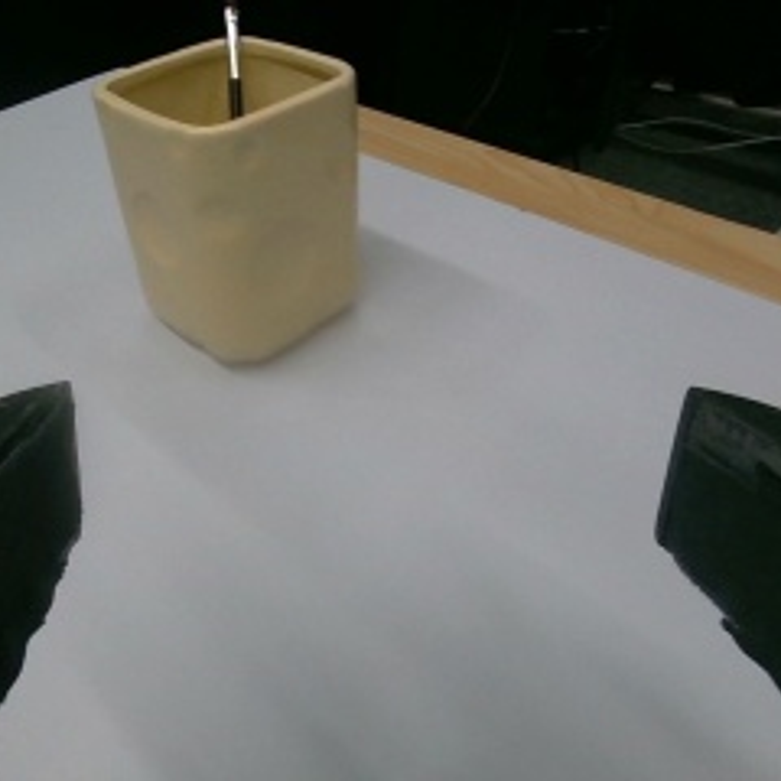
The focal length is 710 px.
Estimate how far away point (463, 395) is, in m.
0.294
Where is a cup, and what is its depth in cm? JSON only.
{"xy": [239, 196], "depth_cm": 25.4}
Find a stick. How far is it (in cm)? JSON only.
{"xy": [232, 56], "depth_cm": 30.0}
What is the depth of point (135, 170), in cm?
27.3
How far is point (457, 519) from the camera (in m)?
0.249
